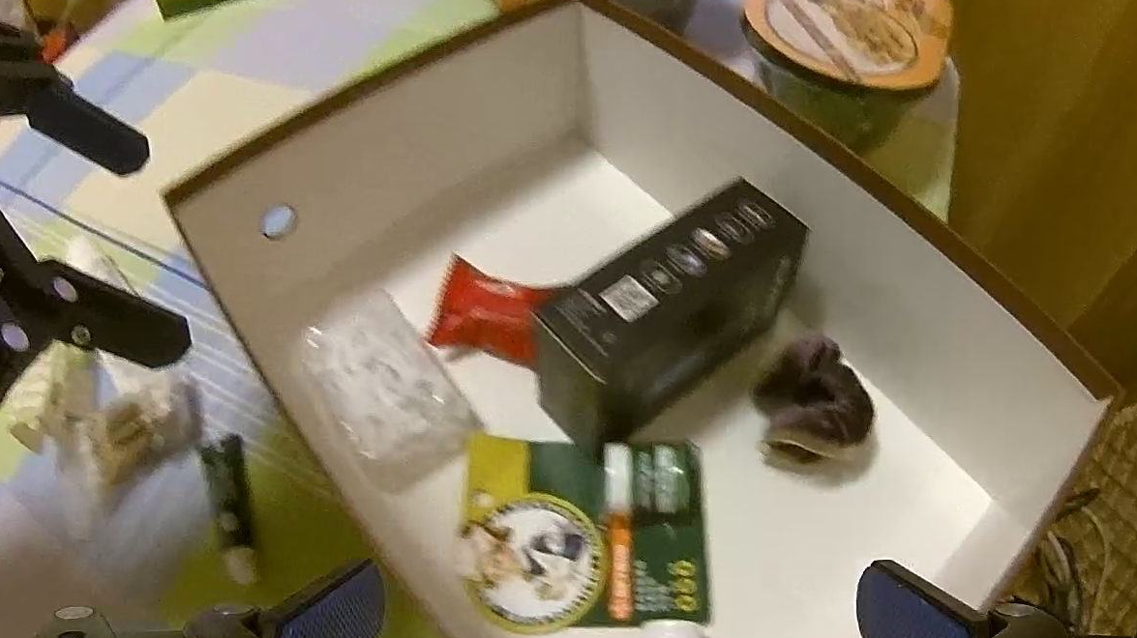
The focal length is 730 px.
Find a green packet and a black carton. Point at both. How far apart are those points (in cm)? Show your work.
Green packet: pixel (545, 541), depth ≈ 31.3 cm
Black carton: pixel (679, 302), depth ≈ 28.6 cm
Offset in the image plane ≈ 11.6 cm
Depth offset = 31.3 − 28.6 = 2.7 cm
Straight-line distance = √(offset in the image plane² + depth offset²) = √(11.6² + 2.7²) = 11.9 cm
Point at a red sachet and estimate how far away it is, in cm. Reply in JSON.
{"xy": [486, 314], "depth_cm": 34.4}
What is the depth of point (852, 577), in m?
0.31
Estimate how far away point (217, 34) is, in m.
0.50
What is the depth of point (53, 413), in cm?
29.7
